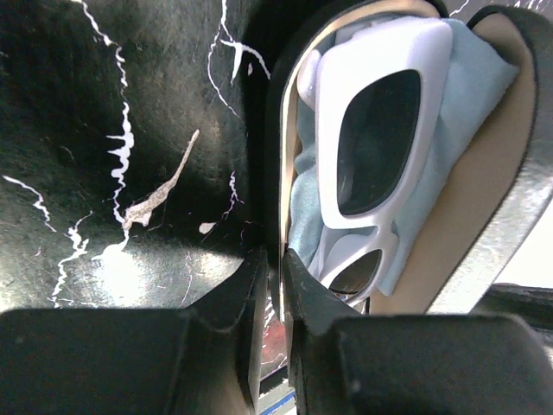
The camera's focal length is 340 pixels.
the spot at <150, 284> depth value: 12.1 cm.
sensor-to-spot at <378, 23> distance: 8.8 cm.
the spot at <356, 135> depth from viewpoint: 11.8 cm.
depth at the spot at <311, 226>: 13.6 cm.
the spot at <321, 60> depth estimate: 8.2 cm.
